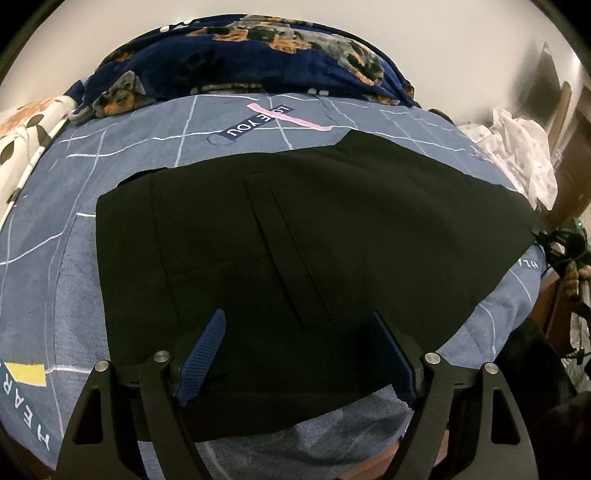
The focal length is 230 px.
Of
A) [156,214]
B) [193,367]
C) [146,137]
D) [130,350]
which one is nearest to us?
[193,367]

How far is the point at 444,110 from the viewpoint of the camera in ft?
2.28

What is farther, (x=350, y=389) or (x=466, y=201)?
(x=466, y=201)

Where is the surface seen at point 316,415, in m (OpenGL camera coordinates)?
(0.011, -0.089, -0.098)

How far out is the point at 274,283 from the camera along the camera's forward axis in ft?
0.43

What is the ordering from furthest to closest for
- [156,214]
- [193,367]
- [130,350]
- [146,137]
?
[146,137]
[156,214]
[130,350]
[193,367]

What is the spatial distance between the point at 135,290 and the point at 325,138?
0.887 ft

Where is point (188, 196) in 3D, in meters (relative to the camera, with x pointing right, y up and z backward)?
(-0.076, 0.038, -0.147)

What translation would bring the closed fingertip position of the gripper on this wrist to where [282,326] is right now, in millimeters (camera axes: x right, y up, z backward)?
(-7, -7, 10)

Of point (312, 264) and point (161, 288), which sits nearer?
point (161, 288)

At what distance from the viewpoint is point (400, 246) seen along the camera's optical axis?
0.17 meters

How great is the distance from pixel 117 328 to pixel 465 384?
0.17 meters

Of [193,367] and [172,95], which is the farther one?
[172,95]

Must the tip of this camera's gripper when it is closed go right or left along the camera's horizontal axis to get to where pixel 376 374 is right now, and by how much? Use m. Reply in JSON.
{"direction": "right", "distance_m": 0.048}

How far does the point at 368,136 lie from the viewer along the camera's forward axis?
25.6 cm

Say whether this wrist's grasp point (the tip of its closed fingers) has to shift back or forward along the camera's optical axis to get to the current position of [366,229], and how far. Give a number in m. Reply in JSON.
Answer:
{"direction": "forward", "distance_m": 0.035}

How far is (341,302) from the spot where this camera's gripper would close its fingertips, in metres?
0.03

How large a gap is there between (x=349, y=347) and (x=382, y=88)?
55.6 cm

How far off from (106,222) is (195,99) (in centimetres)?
27.0

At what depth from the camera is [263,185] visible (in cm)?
16.3

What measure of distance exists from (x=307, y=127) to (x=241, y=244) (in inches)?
8.86

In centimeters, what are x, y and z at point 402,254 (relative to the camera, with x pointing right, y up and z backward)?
(8.3, -0.3, -16.3)

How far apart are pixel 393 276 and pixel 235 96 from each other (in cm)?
35.8

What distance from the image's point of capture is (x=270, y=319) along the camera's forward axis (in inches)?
4.78

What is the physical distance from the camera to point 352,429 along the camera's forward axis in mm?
95

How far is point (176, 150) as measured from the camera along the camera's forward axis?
0.21 meters

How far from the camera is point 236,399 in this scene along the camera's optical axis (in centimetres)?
9.6
